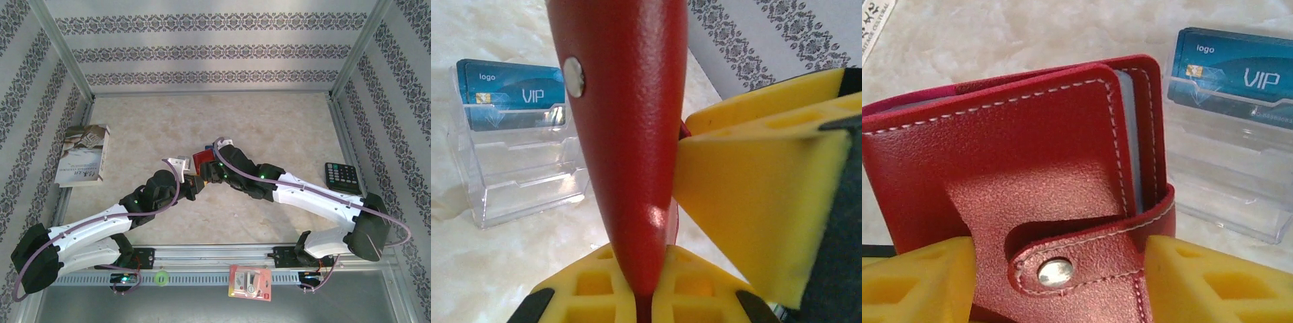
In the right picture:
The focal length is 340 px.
1. For the card holder at (1008, 164), give the up-or-down offset from the gripper's boresight in the wrist image. (Unit: cm) Leave out the unit. Count up as positive.
2.7
2. Estimate the left/right move needed to align the gripper with the card holder at (1008, 164). (Unit: cm) Leave out the unit. Count right as positive.
-1.3
